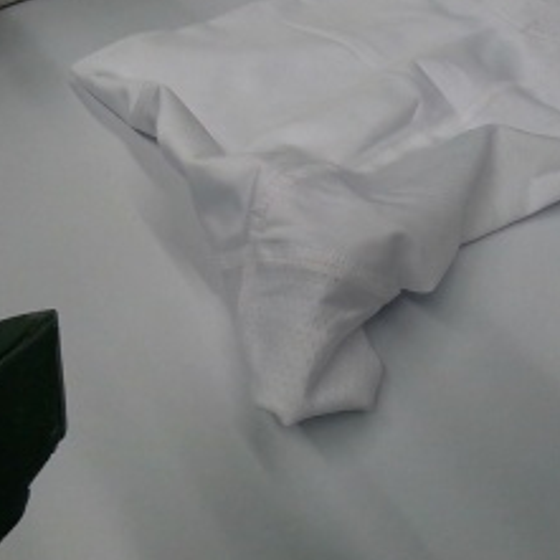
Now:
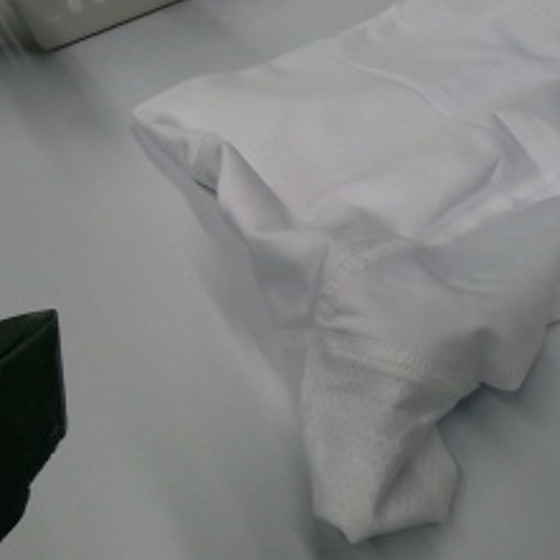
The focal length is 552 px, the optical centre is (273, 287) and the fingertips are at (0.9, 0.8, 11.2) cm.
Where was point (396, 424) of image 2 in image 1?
[323, 316]
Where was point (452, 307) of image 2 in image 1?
[372, 215]
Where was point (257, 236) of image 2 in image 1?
[193, 163]
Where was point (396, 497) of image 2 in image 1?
[325, 384]
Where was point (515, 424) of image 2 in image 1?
[434, 327]
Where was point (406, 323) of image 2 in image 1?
[331, 228]
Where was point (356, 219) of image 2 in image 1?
[287, 150]
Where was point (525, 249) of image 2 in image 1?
[439, 170]
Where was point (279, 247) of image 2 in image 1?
[214, 172]
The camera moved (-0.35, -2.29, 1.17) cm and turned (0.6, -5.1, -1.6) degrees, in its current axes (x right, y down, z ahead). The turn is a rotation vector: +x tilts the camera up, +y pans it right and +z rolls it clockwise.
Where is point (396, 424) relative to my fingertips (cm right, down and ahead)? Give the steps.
In image 1: (323, 316)
Lens distortion: small
With the camera's turn undone = (323, 316) rotated by (-0.6, 5.1, 1.6) degrees = (372, 324)
Shift in y = 324 − 424 = -100 px
Pixels from centre = 324 − 287 = 37 px
Depth = (focal length × move down − pixels from centre × move ahead) / shift = (552 × (-2.29) − 37 × 1.17) / (-100) = (-1264.08 − 43.29) / (-100) = -1307.37 / (-100) = 13.1 cm
Right of the camera = (x − centre x) × depth / focal length = (396 − 273) × 13.1 / 552 = 2.9 cm
Down from the camera = (y − centre y) × depth / focal length = (424 − 287) × 13.1 / 552 = 3.3 cm
From the fingertips = (right, down, depth) − fingertips = (2.9, 3.3, 13.1) − (0.9, 0.8, 11.2) = (2.0, 2.5, 1.9) cm
If I closed now, would that point be between the fingertips? no
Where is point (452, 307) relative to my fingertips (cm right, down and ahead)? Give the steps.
In image 1: (372, 215)
Lens distortion: small
With the camera's turn undone = (372, 215) rotated by (-0.6, 5.1, 1.6) degrees = (425, 223)
Shift in y = 223 − 307 = -84 px
Pixels from centre = 223 − 287 = -64 px
Depth = (focal length × move down − pixels from centre × move ahead) / shift = (552 × (-2.29) − (-64) × 1.17) / (-84) = (-1264.08 − (-74.88)) / (-84) = -1189.2 / (-84) = 14.2 cm
Right of the camera = (x − centre x) × depth / focal length = (452 − 273) × 14.2 / 552 = 4.6 cm
Down from the camera = (y − centre y) × depth / focal length = (307 − 287) × 14.2 / 552 = 0.5 cm
From the fingertips = (right, down, depth) − fingertips = (4.6, 0.5, 14.2) − (0.9, 0.8, 11.2) = (3.7, -0.3, 3.0) cm
If I closed now, would that point be between the fingertips? no
